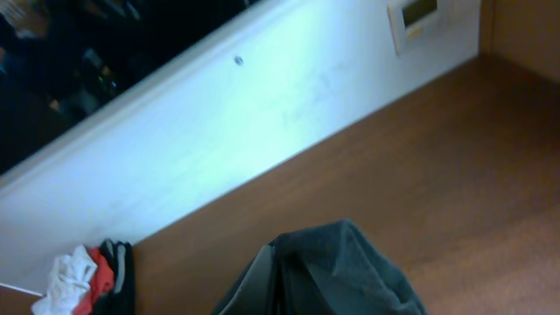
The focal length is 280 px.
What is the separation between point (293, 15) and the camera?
23.04 inches

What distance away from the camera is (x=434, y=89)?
750 millimetres

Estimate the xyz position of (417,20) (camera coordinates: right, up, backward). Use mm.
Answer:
(325, 315, -652)

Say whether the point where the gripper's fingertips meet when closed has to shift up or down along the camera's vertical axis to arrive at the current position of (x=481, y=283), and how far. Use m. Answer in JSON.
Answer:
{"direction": "down", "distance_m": 0.174}

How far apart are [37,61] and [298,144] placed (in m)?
0.630

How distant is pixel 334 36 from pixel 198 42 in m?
0.305

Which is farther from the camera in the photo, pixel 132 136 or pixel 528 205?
pixel 132 136

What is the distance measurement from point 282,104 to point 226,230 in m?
0.375

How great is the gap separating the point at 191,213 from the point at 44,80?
0.503 m

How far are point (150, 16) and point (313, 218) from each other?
22.29 inches

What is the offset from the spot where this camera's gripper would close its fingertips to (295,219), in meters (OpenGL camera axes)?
(0.044, -0.120, -0.608)

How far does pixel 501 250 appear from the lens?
47.4cm

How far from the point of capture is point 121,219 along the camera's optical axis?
2.779 feet

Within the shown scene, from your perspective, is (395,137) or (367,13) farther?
(395,137)

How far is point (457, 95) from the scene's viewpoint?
27.77 inches

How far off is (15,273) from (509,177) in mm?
1360

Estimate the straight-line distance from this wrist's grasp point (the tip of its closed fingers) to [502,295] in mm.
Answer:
525

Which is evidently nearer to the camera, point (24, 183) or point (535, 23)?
point (535, 23)

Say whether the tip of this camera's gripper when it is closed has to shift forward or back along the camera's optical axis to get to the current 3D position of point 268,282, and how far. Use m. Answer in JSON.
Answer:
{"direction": "back", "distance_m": 0.027}

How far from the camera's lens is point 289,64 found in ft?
2.146

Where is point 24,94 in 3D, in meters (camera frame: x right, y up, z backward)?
(-0.556, 0.137, -0.617)

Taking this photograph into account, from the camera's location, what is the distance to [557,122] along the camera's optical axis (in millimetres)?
558

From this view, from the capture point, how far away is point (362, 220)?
0.621m

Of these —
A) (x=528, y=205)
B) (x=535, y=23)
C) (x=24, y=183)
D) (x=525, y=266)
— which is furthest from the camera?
(x=24, y=183)

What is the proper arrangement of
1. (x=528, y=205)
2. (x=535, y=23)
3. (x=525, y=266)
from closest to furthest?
(x=525, y=266) < (x=528, y=205) < (x=535, y=23)

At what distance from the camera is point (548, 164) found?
521 mm

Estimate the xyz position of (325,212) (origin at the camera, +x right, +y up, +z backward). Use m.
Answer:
(0.113, -0.133, -0.677)
